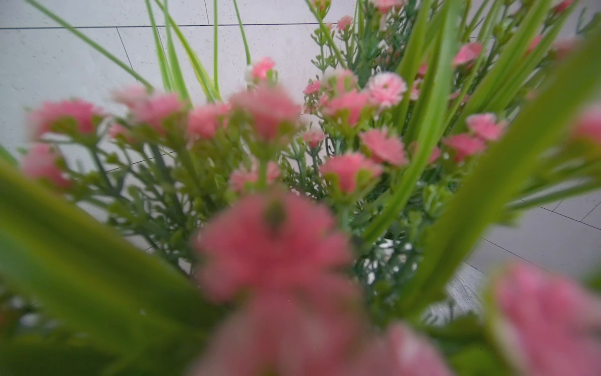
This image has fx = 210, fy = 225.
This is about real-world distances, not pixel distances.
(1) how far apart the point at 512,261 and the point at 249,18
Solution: about 27.0 in
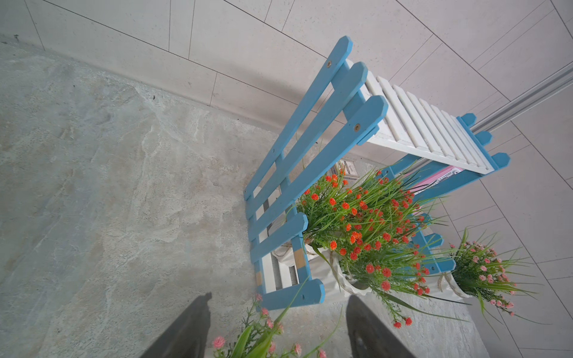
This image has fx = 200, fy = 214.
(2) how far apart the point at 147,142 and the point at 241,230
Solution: about 9.0 in
